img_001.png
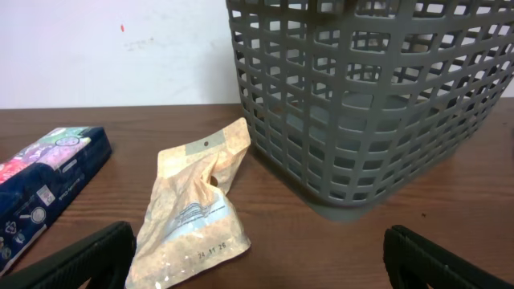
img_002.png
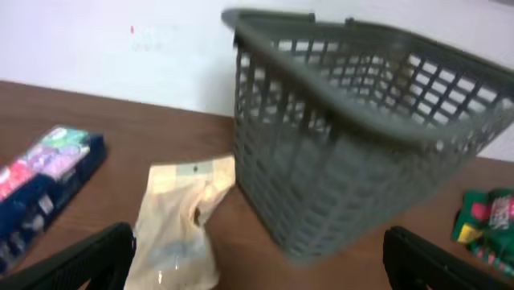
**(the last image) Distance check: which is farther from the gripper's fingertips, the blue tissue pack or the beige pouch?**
blue tissue pack

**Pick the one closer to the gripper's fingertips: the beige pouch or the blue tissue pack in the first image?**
beige pouch

